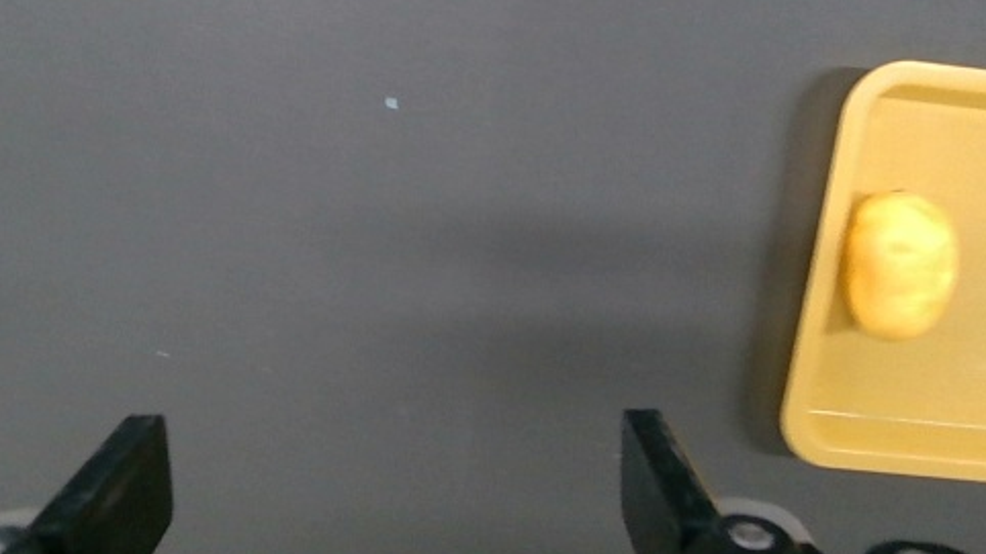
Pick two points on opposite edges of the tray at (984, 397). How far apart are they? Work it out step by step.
True span ≈ 26.4 cm
Opposite edges: (936, 474), (974, 71)
Apparent span = √((974 - 936)² + (474 - 71)²) = 405 px
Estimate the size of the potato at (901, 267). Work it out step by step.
True span ≈ 8.9 cm
Opposite edges: (901, 193), (901, 338)
Apparent span = 338 - 193 = 145 px
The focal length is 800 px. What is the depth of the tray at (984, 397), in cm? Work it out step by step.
Depth = focal length · true span / apparent span = 800 · 26.4 / 405 = 52.1 cm
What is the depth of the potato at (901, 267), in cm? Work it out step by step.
Depth = focal length · true span / apparent span = 800 · 8.9 / 145 = 49.1 cm
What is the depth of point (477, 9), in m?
0.484
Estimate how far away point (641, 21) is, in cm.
48.8
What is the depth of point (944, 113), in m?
0.500
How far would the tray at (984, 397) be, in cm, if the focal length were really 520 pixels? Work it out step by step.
Depth = focal length · true span / apparent span = 520 · 26.4 / 405 = 33.9 cm
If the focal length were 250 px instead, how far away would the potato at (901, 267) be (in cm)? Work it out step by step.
Depth = focal length · true span / apparent span = 250 · 8.9 / 145 = 15.3 cm
